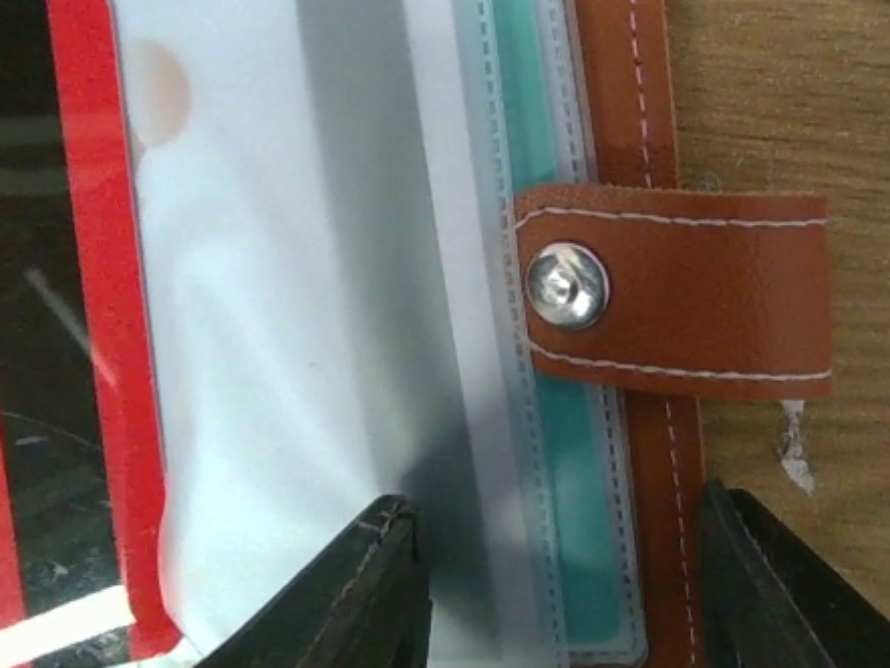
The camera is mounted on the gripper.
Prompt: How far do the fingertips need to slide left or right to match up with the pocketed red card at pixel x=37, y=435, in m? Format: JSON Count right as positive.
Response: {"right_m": -0.065}

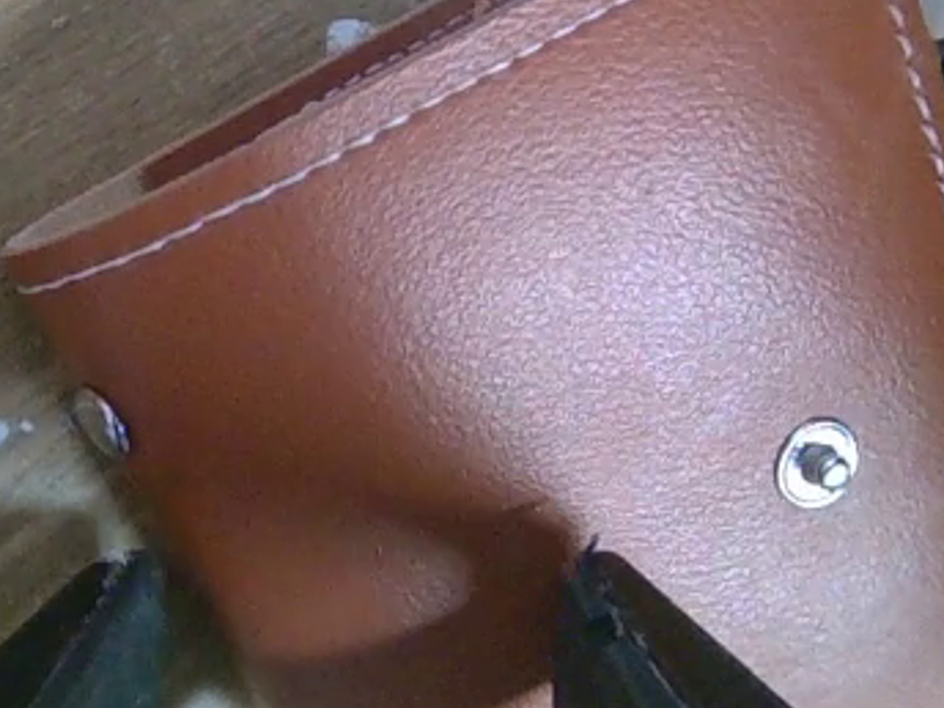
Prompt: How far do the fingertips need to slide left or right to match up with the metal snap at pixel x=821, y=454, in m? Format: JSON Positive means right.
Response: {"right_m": 0.043}

